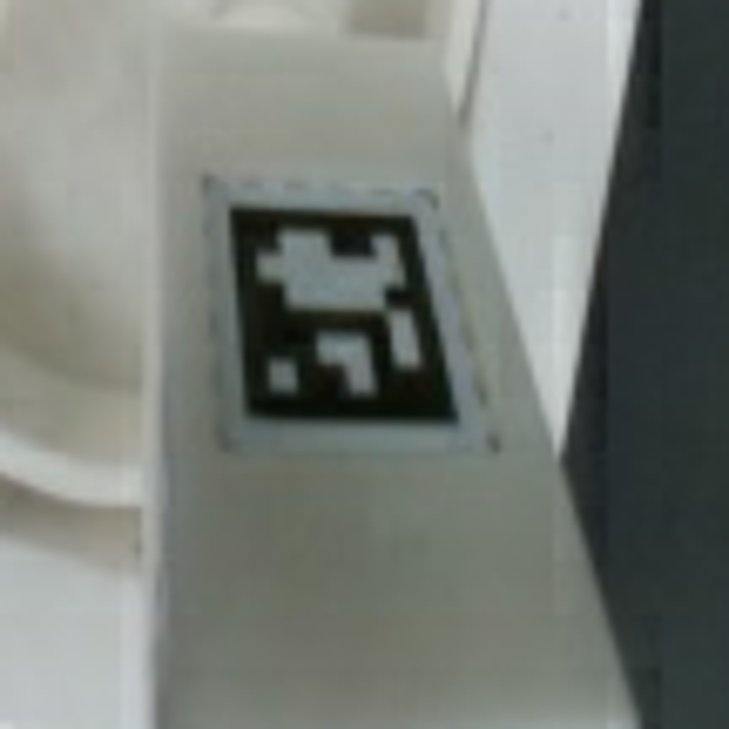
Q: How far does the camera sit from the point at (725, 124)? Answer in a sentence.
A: The range from the camera to the point at (725, 124) is 18.5 cm.
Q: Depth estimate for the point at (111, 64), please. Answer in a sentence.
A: In camera coordinates, the point at (111, 64) has a depth of 16.1 cm.
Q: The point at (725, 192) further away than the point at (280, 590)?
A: yes
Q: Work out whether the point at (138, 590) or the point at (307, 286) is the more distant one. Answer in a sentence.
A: Between the point at (138, 590) and the point at (307, 286), the object deeper in the scene is the point at (138, 590).
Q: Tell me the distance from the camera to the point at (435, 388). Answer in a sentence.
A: The z-distance from the camera to the point at (435, 388) is 9.9 cm.
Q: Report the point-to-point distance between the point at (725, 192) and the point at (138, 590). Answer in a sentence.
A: The distance separating the point at (725, 192) and the point at (138, 590) is roughly 10.6 cm.
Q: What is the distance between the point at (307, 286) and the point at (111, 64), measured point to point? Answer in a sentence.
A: The direct distance between the point at (307, 286) and the point at (111, 64) works out to 7.0 cm.
